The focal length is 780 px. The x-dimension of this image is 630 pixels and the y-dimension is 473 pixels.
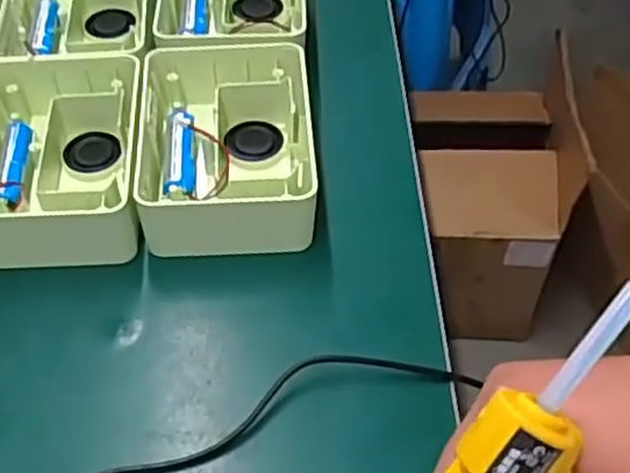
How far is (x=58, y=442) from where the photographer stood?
0.385 m

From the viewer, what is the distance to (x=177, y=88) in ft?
1.741

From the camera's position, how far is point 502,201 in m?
1.089

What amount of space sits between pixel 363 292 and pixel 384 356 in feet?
0.151

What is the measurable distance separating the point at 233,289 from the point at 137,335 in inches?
2.49

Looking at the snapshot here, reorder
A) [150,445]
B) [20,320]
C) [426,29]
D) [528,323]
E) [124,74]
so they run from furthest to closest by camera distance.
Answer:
1. [426,29]
2. [528,323]
3. [124,74]
4. [20,320]
5. [150,445]

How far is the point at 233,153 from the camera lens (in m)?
0.512

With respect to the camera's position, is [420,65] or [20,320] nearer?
[20,320]

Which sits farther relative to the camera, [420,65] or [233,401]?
[420,65]

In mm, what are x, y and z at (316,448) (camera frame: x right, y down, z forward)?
(1, 108, 392)

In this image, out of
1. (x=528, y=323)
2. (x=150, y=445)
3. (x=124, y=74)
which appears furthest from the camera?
(x=528, y=323)

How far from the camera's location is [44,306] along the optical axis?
446 mm

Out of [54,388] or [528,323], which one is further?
[528,323]

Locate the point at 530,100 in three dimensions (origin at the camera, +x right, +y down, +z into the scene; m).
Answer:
(0.331, -0.208, 1.267)

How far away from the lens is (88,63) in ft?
1.712

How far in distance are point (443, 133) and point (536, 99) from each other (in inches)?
7.52

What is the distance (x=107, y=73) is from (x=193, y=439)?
0.266m

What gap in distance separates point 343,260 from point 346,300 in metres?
0.026

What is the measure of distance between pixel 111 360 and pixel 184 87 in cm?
20.8

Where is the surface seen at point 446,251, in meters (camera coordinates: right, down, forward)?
(0.187, 0.023, 1.140)

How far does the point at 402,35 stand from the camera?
1412 millimetres

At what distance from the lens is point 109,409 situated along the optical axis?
1.314 feet

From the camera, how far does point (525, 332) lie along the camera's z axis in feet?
4.249
